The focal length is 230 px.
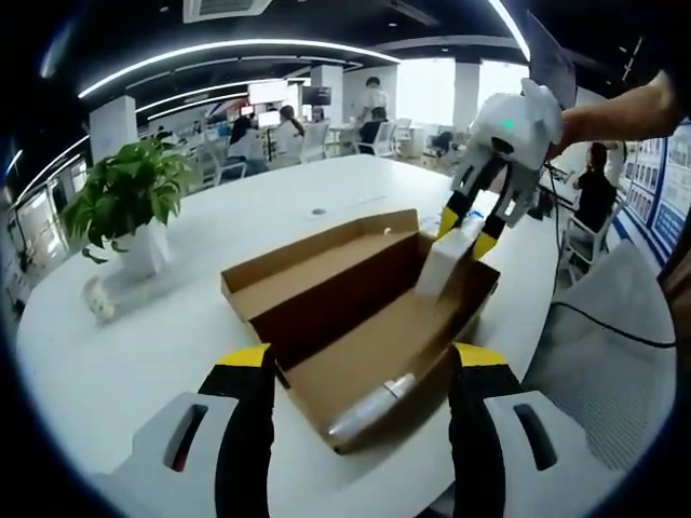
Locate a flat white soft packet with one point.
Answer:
(445,259)

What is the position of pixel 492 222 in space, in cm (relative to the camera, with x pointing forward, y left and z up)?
(20.6, -14.2, 2.9)

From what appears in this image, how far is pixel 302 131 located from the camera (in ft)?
7.37

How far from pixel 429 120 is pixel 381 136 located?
9.130 feet

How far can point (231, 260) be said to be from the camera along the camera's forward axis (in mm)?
440

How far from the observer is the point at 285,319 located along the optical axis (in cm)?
24.4

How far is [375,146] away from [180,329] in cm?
299.7

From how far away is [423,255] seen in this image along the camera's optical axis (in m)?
0.37

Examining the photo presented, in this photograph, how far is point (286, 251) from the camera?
0.39 meters

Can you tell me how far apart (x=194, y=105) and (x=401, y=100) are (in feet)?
18.92

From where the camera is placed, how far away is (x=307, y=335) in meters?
0.28

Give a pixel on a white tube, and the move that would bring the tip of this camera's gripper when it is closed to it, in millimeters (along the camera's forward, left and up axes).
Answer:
[373, 410], offset (67, -20, -111)

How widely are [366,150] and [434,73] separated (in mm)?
3544

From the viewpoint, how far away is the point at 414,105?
15.594 ft

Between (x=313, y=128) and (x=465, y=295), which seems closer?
(x=465, y=295)

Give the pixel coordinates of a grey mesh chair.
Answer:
(605, 372)

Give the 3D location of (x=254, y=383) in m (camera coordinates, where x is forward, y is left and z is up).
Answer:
(0.071, 0.039, -0.051)

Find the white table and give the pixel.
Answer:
(162,345)

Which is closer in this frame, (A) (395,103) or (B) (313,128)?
(B) (313,128)

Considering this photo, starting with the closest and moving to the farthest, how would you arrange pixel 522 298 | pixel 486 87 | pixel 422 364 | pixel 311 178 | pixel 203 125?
pixel 422 364 < pixel 522 298 < pixel 311 178 < pixel 486 87 < pixel 203 125

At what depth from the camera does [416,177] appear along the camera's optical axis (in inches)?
36.65

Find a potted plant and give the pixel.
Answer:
(130, 205)

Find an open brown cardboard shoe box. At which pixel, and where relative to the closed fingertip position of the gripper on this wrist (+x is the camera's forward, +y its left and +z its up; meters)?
(324, 313), offset (0.160, 0.037, -0.029)
